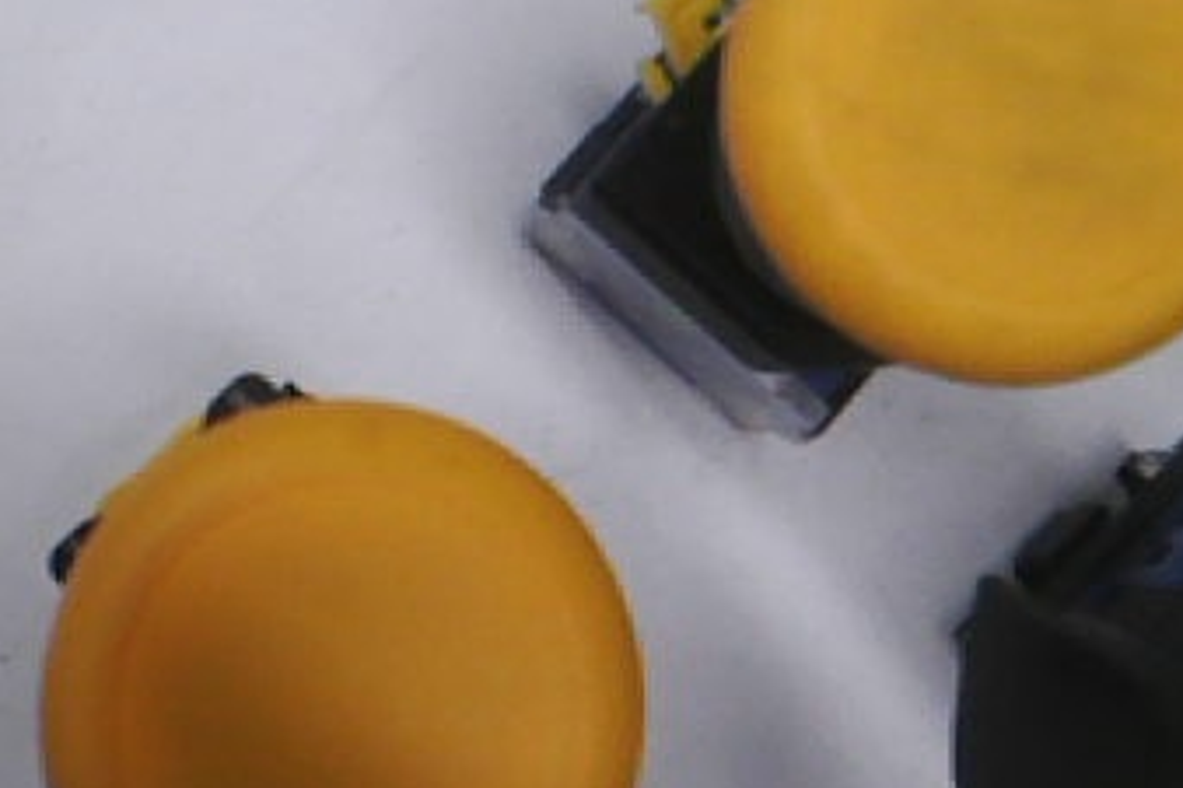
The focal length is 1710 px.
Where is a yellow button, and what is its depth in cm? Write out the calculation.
Location: (341, 695)
Edges: (47, 710), (642, 710)
Apparent size = 642 - 47 = 595 px
True size ≈ 3.8 cm
Distance from the camera = focal length · true size / apparent size = 1710 · 3.8 / 595 = 10.9 cm
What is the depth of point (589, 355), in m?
0.187
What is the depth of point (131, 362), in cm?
18.3
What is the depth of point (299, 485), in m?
0.108
